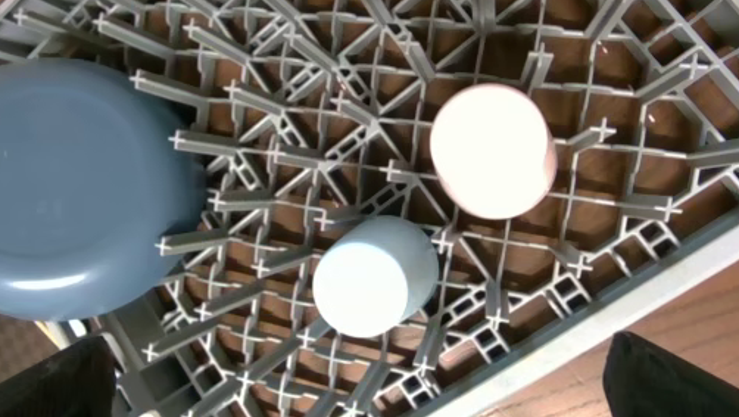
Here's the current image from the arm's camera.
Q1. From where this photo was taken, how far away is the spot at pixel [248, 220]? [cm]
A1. About 39.3 cm from the camera.

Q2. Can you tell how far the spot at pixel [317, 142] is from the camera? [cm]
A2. I'd say 38.3 cm.

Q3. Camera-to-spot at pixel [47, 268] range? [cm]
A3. It's 30.9 cm away.

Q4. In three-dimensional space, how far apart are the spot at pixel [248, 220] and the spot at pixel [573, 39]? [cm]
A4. About 28.1 cm apart.

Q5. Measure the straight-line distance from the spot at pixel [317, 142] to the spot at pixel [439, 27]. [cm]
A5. roughly 12.8 cm

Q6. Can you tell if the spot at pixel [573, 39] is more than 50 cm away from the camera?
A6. nope

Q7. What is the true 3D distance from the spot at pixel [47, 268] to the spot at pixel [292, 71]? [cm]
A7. About 22.4 cm.

